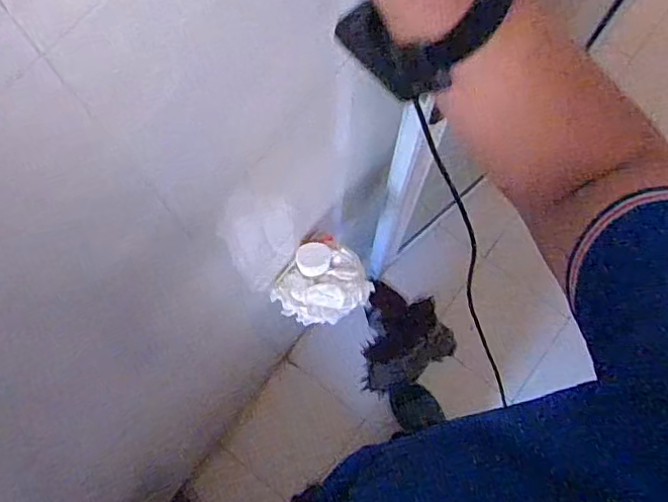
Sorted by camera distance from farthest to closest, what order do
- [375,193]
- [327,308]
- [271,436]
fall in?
1. [271,436]
2. [375,193]
3. [327,308]

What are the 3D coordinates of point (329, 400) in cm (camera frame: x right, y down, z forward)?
(-1.2, 44.8, 173.7)

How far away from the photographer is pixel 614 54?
7.504ft

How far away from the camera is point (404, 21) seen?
322 mm

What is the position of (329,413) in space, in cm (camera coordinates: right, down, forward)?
(-1.2, 48.6, 173.4)

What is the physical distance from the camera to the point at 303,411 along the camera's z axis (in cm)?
172.1

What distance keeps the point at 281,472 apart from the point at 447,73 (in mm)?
1527

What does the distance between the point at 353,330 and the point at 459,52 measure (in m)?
1.473

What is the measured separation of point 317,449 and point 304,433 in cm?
6.1

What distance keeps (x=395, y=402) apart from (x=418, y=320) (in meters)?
0.257

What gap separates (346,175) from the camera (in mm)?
1272

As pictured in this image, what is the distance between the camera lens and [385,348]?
175.5 centimetres

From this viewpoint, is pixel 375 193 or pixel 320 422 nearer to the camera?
pixel 375 193

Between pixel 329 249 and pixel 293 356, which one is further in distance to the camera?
pixel 293 356

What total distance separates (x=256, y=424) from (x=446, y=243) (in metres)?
0.767

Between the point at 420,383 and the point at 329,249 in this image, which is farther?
the point at 420,383

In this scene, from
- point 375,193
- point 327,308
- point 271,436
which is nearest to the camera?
point 327,308

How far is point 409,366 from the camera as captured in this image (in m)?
1.749

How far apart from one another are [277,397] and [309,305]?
0.792 meters

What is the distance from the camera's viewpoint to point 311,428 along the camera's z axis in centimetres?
172.0

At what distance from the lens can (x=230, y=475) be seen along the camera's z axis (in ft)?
5.241

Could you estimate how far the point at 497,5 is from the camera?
1.034 feet

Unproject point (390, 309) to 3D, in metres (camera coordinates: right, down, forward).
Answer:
(0.171, 0.176, 1.752)
